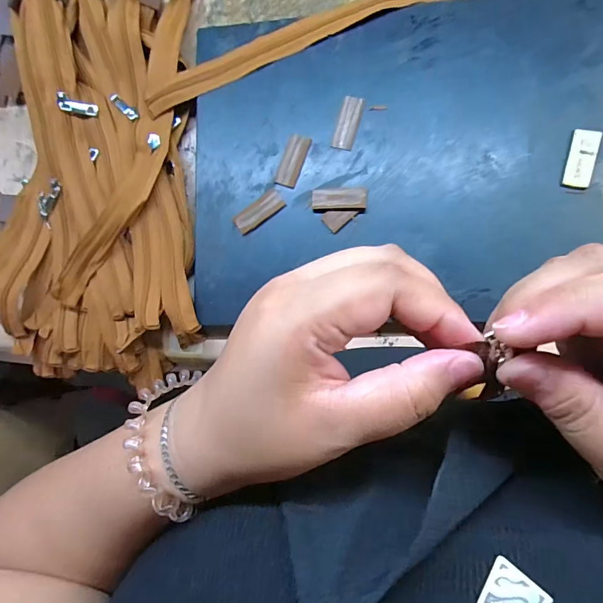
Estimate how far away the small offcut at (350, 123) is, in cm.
37.2
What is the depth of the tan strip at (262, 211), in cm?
38.0
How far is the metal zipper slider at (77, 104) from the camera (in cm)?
40.1
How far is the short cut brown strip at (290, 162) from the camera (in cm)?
37.5
